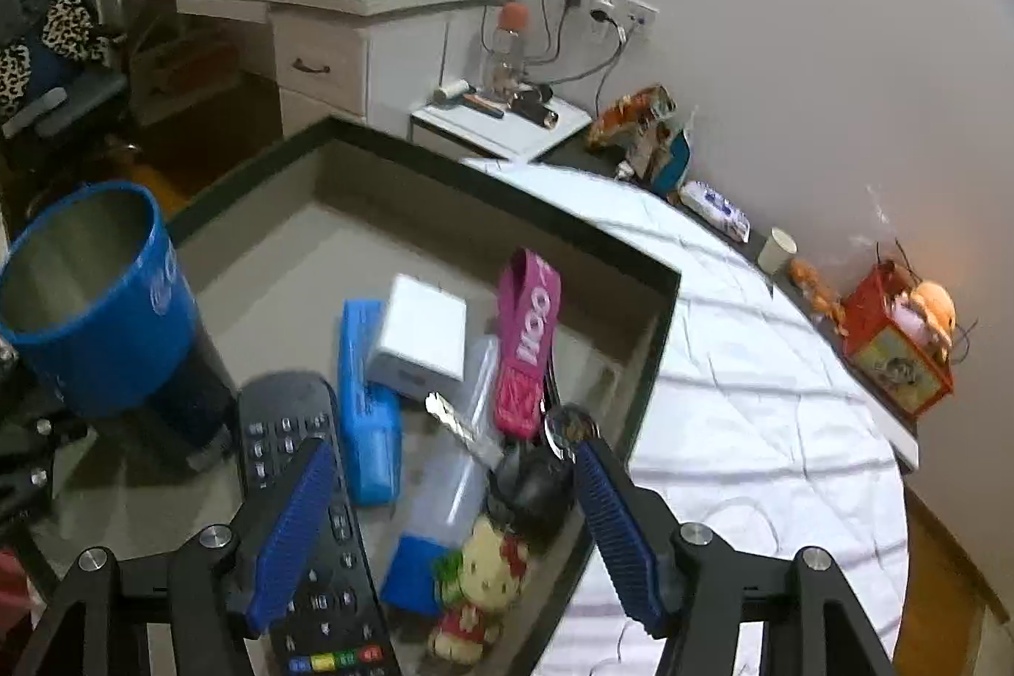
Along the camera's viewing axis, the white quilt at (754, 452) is 21.7 cm out.
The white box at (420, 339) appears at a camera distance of 18.9 cm.
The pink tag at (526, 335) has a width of 2.5 cm.
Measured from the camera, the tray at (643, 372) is 19.2 cm away.
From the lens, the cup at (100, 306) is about 8.9 cm away.
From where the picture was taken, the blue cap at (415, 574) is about 14.5 cm away.
